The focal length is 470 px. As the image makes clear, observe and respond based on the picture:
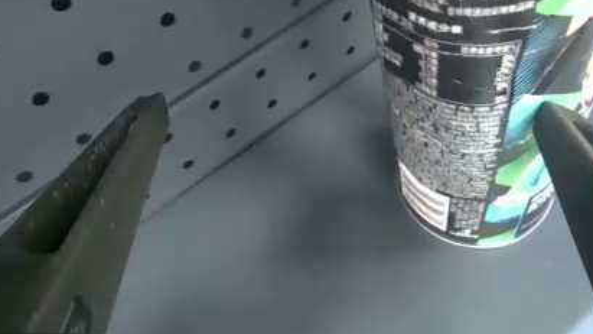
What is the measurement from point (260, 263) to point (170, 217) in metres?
0.052

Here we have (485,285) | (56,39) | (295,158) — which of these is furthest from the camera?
(295,158)

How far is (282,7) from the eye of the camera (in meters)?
0.193

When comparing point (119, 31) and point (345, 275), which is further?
point (345, 275)

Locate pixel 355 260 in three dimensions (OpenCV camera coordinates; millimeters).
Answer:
(27, 41, 209)

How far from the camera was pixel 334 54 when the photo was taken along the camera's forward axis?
23.5cm

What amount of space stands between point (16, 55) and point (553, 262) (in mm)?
210

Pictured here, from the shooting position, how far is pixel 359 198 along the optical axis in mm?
222

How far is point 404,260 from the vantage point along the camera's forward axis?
0.673ft

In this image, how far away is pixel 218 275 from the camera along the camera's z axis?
0.217 m

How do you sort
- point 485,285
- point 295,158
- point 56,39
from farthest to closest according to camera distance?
point 295,158 → point 485,285 → point 56,39

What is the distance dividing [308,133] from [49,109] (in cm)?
12.1

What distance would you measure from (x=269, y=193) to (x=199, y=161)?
0.037 meters

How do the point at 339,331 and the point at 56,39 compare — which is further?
the point at 339,331

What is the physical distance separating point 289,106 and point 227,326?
10.8 cm

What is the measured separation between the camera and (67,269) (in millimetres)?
80

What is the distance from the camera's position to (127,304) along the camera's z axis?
21.7cm

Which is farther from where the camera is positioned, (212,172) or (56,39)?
(212,172)

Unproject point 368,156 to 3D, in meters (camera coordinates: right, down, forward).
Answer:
(0.036, -0.005, 0.232)

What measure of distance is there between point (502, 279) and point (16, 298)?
0.177m

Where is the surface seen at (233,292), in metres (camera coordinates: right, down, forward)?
(-0.027, 0.055, 0.212)

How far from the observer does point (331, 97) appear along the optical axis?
252mm

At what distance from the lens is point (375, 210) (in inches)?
8.60
